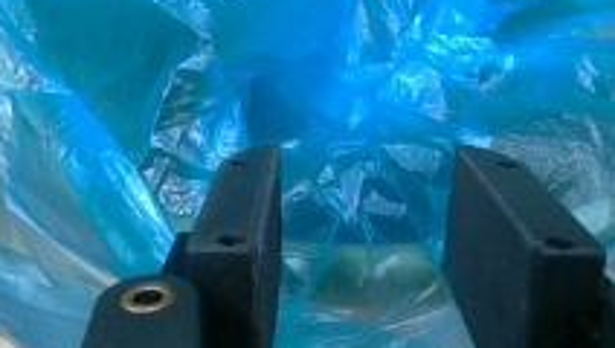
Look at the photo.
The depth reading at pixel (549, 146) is fourteen centimetres.
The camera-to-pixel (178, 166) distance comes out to fifteen centimetres.
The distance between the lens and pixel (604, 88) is fifteen centimetres.
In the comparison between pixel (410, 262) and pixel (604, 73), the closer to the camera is pixel (410, 262).
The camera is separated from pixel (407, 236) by thirteen centimetres.
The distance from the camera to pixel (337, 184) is thirteen centimetres.
